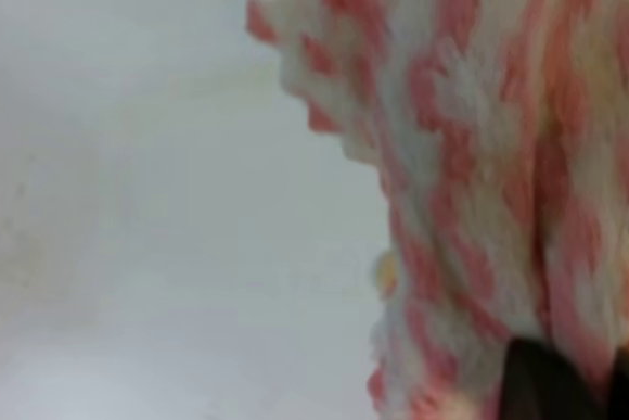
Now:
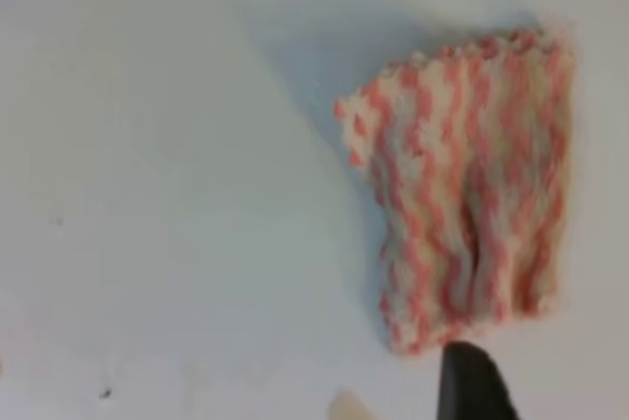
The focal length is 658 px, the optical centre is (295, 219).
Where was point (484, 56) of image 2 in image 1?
out of view
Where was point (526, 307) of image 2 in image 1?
out of view
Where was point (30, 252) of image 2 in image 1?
out of view
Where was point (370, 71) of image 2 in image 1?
out of view
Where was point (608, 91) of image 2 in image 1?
out of view
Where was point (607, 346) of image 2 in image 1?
out of view
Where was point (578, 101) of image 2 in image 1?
out of view
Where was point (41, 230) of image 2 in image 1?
out of view
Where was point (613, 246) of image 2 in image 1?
out of view
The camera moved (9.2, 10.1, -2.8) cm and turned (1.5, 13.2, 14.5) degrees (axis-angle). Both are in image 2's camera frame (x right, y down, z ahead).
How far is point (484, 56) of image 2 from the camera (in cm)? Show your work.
In image 1: out of view, so can't triangulate
Depth by eye ≈ 25.6 cm
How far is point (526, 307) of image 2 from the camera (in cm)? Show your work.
In image 1: out of view, so can't triangulate
Depth by eye ≈ 26.8 cm
